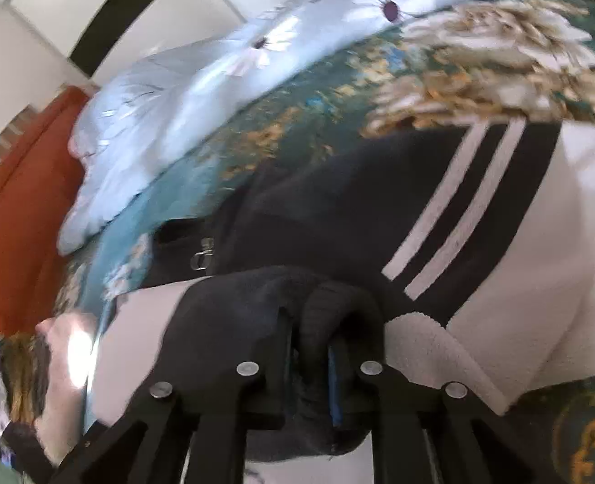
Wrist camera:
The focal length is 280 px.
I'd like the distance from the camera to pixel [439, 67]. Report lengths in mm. 219 millimeters
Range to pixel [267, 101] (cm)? 39.7 centimeters
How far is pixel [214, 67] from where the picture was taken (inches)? 23.4 inches
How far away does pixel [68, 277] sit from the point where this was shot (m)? 0.784 meters
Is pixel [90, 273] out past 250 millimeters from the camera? Yes
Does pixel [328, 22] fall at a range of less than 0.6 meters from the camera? Yes
